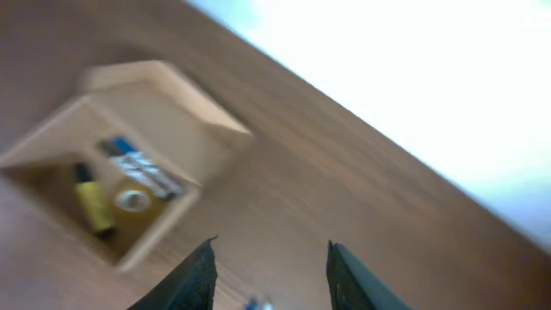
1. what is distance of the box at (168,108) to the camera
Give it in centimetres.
48.9 cm
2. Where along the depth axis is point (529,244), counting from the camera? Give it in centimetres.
61.2 cm
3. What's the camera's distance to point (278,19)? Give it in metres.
0.490 m
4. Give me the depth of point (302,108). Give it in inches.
22.1 in
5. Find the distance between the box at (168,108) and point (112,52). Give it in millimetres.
145 mm
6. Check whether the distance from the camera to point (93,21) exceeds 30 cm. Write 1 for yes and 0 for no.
1
